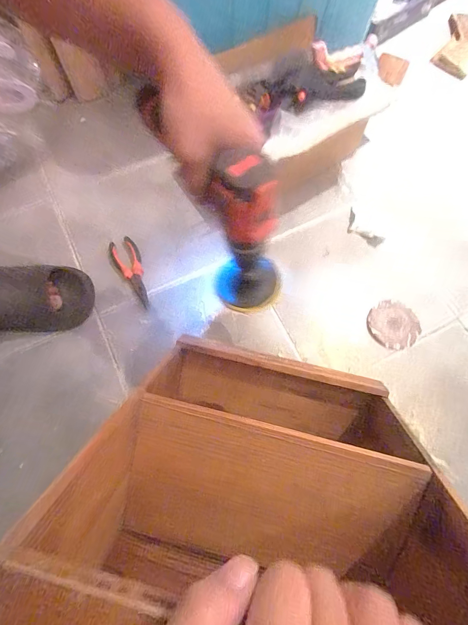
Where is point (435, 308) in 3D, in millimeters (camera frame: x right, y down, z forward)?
(374, -7, 587)

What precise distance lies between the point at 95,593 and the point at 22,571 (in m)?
0.04

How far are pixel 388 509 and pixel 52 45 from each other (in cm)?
102.1

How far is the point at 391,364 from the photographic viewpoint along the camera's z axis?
556 mm

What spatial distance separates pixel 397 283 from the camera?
606 millimetres

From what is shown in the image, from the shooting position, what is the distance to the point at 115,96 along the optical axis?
30.15 inches

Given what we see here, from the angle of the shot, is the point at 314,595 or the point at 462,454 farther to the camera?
the point at 462,454

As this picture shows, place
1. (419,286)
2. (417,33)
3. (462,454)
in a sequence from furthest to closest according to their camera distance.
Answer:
(417,33), (419,286), (462,454)

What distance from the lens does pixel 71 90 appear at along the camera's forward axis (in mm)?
761

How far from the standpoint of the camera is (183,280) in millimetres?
613

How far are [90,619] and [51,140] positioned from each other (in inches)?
34.30

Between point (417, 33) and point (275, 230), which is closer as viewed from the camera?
point (275, 230)

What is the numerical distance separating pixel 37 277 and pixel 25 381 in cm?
18.7

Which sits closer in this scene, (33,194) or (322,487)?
(322,487)

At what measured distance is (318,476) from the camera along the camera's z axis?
30.6 cm

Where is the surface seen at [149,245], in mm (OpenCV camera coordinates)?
(-171, -135, 640)

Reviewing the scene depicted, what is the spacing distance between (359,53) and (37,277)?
30.97 inches

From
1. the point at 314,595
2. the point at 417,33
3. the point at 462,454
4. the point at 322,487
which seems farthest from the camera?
the point at 417,33

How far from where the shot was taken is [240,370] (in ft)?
1.55

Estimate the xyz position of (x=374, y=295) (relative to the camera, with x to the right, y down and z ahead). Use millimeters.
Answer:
(265, -32, 596)

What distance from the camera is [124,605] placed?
0.474ft

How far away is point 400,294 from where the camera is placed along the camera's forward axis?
597mm

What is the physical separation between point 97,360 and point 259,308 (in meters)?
0.33
